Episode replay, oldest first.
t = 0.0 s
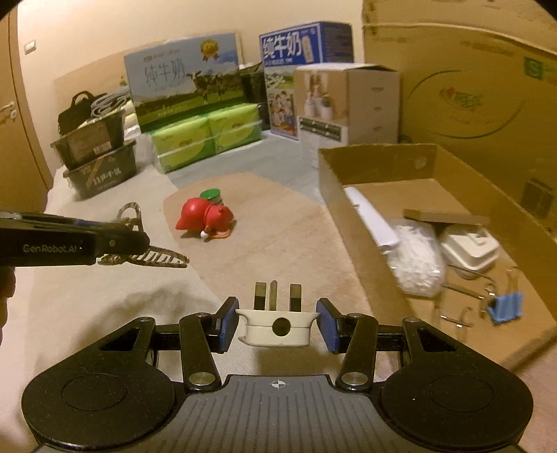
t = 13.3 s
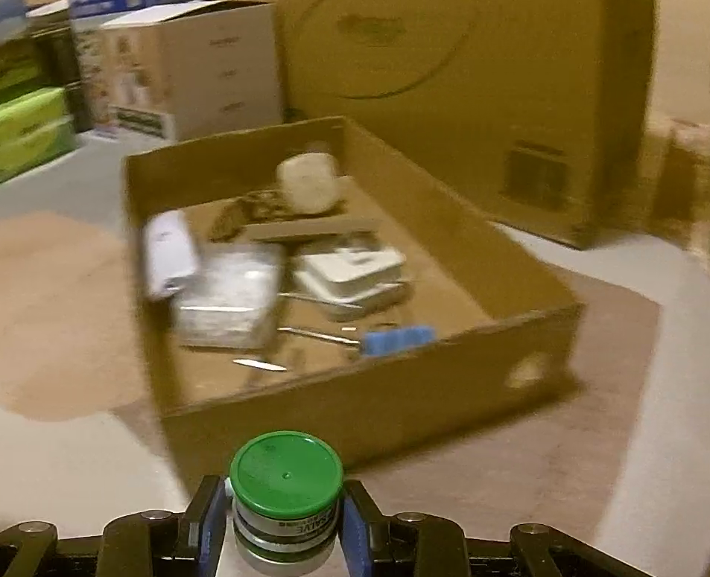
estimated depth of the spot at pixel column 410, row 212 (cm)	44.1
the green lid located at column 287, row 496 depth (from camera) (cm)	11.7
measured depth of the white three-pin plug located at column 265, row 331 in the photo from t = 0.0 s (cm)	11.9
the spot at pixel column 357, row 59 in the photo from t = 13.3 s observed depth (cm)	48.4
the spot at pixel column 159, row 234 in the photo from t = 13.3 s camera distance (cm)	40.1
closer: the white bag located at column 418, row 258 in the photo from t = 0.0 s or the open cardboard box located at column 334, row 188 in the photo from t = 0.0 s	white bag
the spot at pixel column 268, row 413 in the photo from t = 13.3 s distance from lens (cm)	22.4
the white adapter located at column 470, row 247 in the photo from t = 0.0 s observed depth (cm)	21.6
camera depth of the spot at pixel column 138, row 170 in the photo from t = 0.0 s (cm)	58.5
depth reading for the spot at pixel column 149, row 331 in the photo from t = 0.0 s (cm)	7.6
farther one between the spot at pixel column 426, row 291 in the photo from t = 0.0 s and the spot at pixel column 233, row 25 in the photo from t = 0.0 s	spot at pixel column 233, row 25 in the photo from t = 0.0 s
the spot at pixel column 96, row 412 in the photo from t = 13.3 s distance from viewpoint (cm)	29.2
